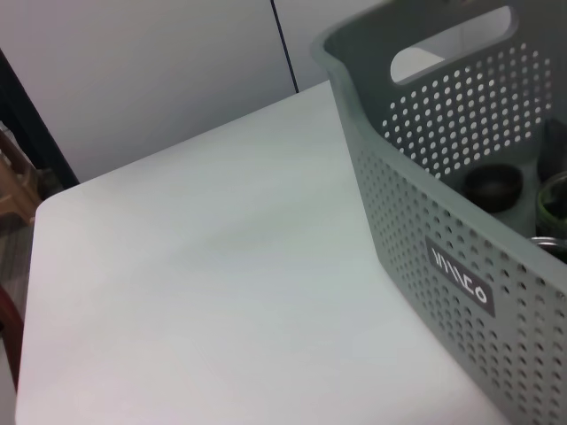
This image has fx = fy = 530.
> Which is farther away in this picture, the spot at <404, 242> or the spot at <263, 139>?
The spot at <263, 139>.
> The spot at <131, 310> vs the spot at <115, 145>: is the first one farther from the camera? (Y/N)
N.
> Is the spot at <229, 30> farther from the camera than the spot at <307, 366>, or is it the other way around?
The spot at <229, 30>.
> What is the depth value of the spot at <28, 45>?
Approx. 74.2 cm.
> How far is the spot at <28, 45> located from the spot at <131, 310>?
Approx. 45.0 cm.
